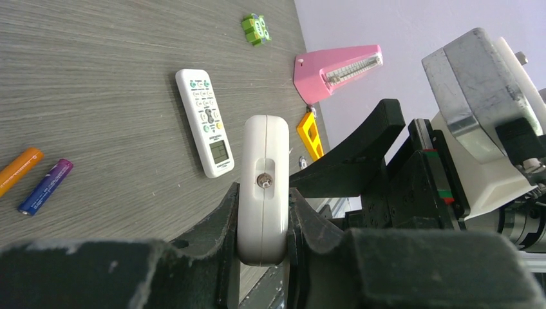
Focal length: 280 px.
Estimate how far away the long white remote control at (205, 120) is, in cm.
33.7
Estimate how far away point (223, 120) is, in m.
0.400
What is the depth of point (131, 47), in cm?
28.6
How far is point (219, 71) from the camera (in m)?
0.414
